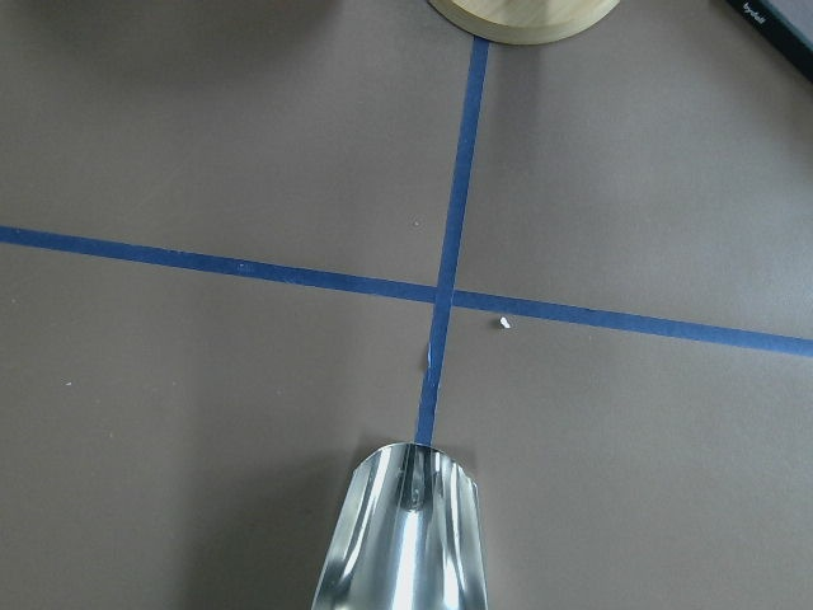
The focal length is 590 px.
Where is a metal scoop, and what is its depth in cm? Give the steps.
Location: (404, 552)
Edge pixels: (335, 526), (478, 526)
Apparent span = 478 - 335 = 143 px
Real span ≈ 8.1 cm
Depth = focal length · real span / apparent span = 590 · 8.1 / 143 = 33.4 cm
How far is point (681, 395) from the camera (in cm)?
35.1
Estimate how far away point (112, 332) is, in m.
0.35
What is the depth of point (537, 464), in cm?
35.0
